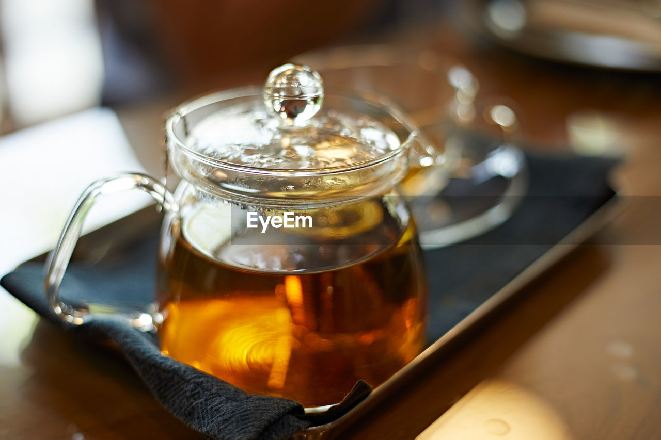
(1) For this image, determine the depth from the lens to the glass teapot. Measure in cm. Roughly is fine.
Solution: About 38 cm
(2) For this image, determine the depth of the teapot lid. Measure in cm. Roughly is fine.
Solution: About 40 cm
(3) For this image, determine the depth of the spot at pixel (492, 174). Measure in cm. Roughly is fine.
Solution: About 59 cm
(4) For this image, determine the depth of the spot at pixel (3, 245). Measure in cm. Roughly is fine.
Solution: About 50 cm
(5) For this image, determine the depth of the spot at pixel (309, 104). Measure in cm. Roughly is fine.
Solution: About 39 cm
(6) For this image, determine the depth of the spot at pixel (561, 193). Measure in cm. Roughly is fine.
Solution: About 57 cm
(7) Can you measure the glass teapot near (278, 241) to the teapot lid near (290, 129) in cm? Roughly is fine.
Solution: About 5 cm
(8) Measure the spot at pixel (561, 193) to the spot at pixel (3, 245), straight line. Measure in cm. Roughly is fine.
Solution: About 30 cm
